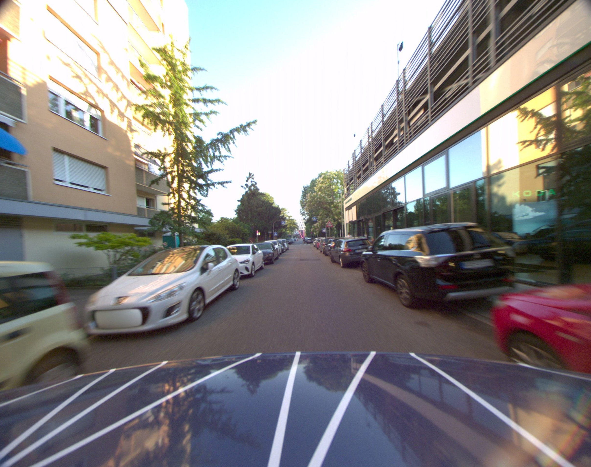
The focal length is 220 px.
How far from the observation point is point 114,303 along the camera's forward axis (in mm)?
3776

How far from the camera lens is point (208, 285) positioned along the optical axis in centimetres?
505

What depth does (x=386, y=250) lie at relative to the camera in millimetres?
5600

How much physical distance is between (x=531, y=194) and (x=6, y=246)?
38.4 metres

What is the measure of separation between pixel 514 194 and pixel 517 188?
77 centimetres

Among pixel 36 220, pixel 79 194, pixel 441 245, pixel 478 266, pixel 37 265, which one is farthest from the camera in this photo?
pixel 79 194

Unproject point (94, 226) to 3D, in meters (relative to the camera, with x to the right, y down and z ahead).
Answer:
(-9.30, -0.28, 10.45)

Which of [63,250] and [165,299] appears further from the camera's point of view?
[63,250]

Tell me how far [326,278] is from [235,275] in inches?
147

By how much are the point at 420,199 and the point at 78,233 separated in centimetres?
1514

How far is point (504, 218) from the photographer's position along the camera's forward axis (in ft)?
72.5

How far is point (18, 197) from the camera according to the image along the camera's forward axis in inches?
288

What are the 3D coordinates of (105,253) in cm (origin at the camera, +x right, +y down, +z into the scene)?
(-798, 87, 941)

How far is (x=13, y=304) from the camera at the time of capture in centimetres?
200

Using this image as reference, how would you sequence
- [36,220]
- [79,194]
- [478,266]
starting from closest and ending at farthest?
[478,266], [36,220], [79,194]

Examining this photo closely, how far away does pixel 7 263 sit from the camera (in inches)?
286

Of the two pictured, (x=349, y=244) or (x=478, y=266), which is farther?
(x=349, y=244)

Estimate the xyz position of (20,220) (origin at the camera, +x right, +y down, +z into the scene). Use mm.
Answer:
(-9150, -417, 7558)

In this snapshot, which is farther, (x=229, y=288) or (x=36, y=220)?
(x=36, y=220)

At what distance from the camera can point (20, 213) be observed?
709cm

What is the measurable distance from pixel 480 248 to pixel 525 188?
30.5 meters

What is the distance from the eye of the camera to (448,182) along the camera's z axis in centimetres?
826

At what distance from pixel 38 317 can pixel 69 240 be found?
982cm
